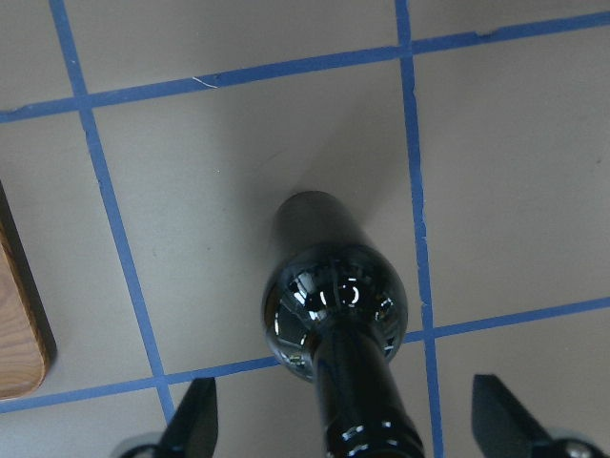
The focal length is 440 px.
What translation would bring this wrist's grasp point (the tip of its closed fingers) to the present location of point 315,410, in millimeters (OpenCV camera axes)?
(-6, 110, 250)

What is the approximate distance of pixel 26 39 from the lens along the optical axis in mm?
313

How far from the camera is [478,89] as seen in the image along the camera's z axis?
342 mm

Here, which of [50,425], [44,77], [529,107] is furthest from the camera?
[50,425]

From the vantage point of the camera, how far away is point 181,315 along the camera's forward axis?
377 millimetres

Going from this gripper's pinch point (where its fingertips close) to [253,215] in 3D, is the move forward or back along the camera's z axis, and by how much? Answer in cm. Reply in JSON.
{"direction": "forward", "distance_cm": 19.7}

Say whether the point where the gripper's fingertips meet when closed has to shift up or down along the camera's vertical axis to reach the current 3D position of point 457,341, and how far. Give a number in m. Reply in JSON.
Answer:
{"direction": "down", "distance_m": 0.042}

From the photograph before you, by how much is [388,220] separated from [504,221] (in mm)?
99

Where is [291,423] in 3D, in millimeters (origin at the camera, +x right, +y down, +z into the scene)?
(-15, 179, 412)

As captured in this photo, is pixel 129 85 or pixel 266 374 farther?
pixel 266 374

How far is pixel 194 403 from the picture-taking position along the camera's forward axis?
129mm

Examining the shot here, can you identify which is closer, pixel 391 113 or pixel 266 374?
pixel 391 113

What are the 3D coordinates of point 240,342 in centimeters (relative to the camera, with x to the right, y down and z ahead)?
(-5.9, 9.7, 38.7)

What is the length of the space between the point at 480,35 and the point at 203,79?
21.0 centimetres

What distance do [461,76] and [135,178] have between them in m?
0.263

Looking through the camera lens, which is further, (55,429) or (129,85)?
(55,429)

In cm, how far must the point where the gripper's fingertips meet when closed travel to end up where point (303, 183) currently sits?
21.5

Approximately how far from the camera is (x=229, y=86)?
330mm

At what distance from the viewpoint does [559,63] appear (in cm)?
34.0

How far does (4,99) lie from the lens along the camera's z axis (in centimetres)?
32.2

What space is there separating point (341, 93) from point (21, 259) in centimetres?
28.6

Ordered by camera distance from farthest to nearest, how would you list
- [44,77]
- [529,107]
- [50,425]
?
1. [50,425]
2. [529,107]
3. [44,77]

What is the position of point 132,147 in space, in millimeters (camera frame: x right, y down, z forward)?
(-133, -64, 337)

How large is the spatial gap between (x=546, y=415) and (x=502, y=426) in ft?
1.228

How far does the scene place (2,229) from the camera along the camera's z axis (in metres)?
0.344

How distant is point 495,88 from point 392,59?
8.4 cm

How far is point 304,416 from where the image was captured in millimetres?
411
